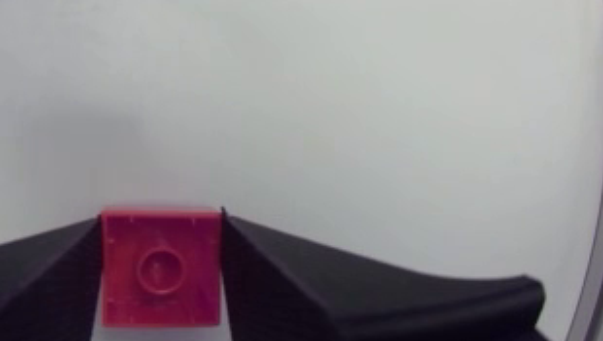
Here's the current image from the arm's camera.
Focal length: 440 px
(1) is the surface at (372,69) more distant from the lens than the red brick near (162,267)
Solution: yes
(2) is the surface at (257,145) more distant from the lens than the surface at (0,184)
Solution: yes
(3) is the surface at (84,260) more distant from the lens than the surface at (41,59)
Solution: no
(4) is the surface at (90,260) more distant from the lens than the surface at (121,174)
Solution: no
